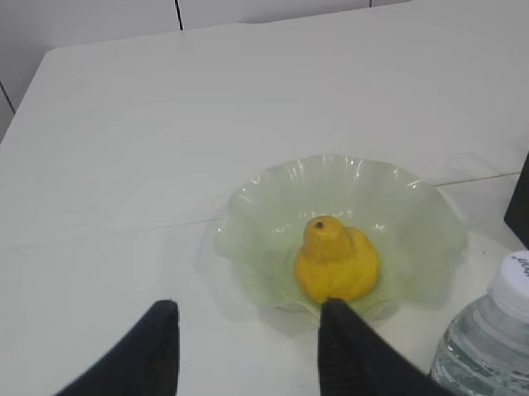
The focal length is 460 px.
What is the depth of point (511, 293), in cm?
20.8
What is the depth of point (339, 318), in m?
0.11
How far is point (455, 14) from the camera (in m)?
0.88
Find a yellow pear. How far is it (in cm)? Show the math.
Location: (336, 265)
Opposite edges: (299, 251), (378, 276)
Size in the image = √((378 - 299)² + (276 - 251)²) = 83 px
Real size ≈ 6.8 cm
Depth = focal length × real size / size in the image = 460 × 6.8 / 83 = 37.7 cm
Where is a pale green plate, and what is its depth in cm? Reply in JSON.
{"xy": [418, 234], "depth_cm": 44.1}
